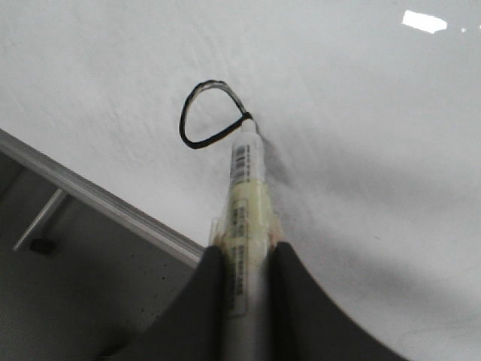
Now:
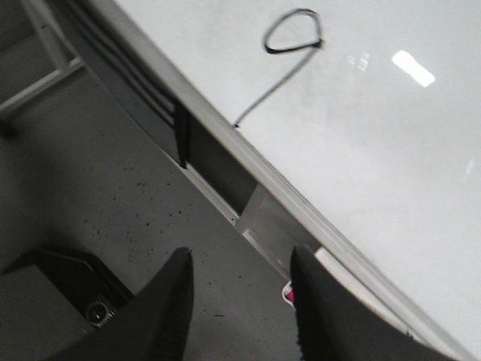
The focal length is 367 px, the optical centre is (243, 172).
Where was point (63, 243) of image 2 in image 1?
[130, 339]
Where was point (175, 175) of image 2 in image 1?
hidden
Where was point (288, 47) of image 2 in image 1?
[213, 134]
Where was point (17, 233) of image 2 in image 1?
[85, 343]
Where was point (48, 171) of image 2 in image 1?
[94, 270]
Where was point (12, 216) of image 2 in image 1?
[76, 328]
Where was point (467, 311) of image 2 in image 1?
out of view
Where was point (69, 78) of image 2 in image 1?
hidden
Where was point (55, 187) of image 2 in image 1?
[106, 284]
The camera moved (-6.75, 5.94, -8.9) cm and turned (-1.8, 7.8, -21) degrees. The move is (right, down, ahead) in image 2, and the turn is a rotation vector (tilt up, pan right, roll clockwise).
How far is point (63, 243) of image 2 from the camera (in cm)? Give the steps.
Match in image 1: (130, 339)
Lens distortion: small
Corrected for the turn = (130, 339) rotated by (1.8, -7.8, 21) degrees = (21, 272)
Parallax in x = 21 - 63 = -42 px
Pixels from centre = 21 - 243 = -222 px
Depth = (focal length * move right - pixels from centre * move ahead) / parallax = (367 * (-6.75) - (-222) * (-8.9)) / (-42) = (-2477.25 - 1975.8) / (-42) = -4453.05 / (-42) = 106.0 cm
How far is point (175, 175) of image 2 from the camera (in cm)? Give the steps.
Match in image 1: hidden, so can't triangulate
Depth: about 116.5 cm
